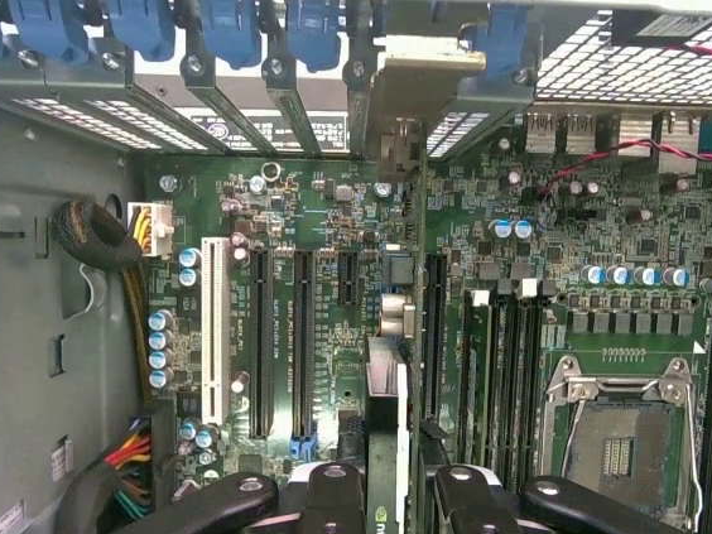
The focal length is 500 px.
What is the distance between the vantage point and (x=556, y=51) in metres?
0.146

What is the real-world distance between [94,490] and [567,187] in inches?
9.14

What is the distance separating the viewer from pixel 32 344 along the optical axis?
16.6cm

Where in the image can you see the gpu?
[385, 404]

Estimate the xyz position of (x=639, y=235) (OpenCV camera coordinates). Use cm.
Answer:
(13.7, -1.5, 23.6)

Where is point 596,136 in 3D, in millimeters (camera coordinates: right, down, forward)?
(108, -58, 221)

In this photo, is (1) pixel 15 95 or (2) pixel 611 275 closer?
(1) pixel 15 95

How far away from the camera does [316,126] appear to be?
0.176 metres

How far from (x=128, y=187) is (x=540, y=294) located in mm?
194

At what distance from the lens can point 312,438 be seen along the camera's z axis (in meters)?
0.239

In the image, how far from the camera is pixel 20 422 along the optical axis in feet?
0.526

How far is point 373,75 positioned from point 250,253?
0.128 m

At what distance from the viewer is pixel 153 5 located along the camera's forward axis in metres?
0.110

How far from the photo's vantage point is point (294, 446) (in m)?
0.234

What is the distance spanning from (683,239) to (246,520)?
9.42 inches

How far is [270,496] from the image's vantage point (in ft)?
0.309

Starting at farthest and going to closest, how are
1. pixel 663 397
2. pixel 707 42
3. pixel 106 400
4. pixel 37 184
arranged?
pixel 663 397 → pixel 106 400 → pixel 37 184 → pixel 707 42

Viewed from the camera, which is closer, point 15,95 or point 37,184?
point 15,95
